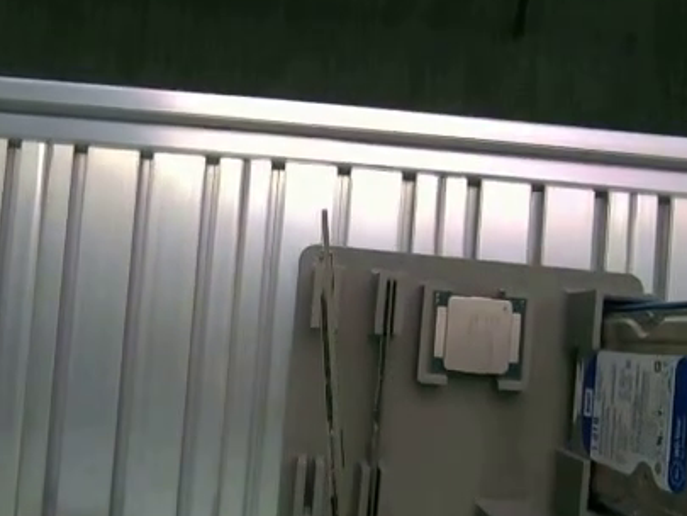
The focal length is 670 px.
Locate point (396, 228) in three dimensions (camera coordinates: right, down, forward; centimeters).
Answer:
(3.1, -1.7, 40.9)

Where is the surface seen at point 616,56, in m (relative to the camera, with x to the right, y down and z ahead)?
(0.527, -0.387, 1.344)

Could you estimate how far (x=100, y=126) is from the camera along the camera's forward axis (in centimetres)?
40.0

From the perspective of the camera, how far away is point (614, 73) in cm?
134.0

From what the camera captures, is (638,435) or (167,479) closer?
(638,435)

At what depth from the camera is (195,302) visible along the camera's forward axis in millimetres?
393

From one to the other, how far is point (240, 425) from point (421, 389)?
10.9 centimetres

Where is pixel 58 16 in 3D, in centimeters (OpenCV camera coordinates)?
(-53.3, -45.1, 125.2)

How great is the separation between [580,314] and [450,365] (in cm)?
8.0

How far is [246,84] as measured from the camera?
4.155 ft

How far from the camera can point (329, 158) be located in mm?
410

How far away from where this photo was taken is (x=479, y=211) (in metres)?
0.416

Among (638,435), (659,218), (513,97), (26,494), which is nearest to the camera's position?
(638,435)

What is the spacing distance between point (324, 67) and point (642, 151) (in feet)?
3.053

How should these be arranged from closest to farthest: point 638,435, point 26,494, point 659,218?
point 638,435 → point 26,494 → point 659,218

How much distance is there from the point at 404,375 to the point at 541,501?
111 millimetres

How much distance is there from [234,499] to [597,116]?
116.7 cm

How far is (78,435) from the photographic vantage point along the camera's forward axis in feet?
1.241

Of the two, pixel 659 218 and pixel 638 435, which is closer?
pixel 638 435

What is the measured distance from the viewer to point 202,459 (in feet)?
1.256

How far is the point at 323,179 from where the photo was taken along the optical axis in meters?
0.409

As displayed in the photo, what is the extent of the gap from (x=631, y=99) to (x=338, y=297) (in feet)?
3.752

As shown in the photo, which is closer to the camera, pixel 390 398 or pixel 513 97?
pixel 390 398
